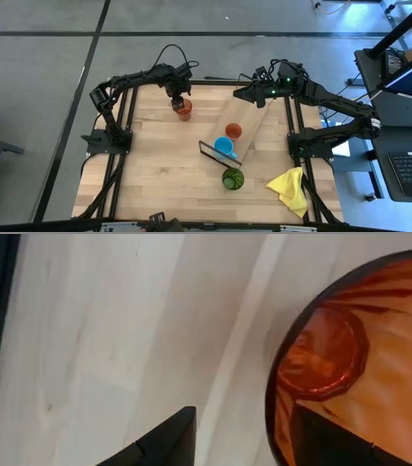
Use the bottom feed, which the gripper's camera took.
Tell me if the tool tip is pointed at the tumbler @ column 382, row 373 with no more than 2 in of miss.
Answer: no
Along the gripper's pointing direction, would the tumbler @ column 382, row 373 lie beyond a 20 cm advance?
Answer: no
